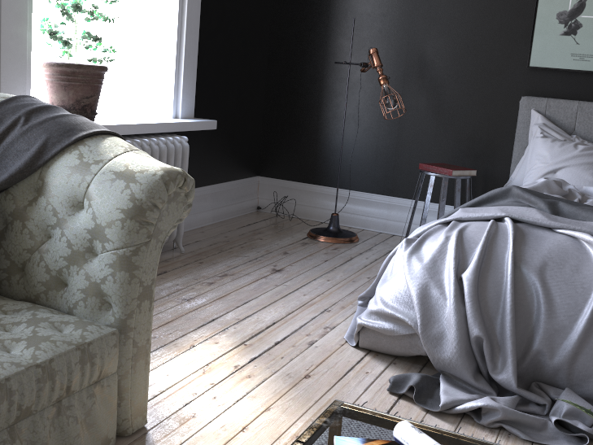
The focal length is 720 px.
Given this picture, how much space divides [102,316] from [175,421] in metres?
0.52

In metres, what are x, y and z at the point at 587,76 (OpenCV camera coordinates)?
(2.25, -1.13, 5.50)

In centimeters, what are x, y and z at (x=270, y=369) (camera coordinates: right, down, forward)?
(-12, 66, 325)

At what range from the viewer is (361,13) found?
617 centimetres

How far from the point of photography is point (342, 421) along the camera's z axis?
160 centimetres

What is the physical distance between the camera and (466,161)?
5.99m

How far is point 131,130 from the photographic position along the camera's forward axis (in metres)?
4.50

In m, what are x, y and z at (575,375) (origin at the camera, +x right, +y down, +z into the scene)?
(1.19, 0.65, 3.07)

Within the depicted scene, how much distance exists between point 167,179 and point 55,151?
1.40 feet

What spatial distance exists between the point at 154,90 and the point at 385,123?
2.03 m

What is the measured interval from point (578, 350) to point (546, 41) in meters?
3.26

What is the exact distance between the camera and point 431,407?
2.95 metres

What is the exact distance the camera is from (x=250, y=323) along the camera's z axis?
3815mm

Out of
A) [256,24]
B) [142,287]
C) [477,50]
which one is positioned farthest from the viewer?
[256,24]

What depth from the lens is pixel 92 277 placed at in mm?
2483

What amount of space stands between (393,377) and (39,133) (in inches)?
68.8

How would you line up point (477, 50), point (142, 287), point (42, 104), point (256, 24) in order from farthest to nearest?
point (256, 24) > point (477, 50) > point (42, 104) > point (142, 287)

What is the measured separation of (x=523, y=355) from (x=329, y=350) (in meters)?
0.92

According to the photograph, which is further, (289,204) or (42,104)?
(289,204)

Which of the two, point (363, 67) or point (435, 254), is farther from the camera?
point (363, 67)

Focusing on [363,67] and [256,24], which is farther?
[256,24]

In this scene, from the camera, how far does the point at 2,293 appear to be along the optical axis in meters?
2.67

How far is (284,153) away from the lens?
668 cm
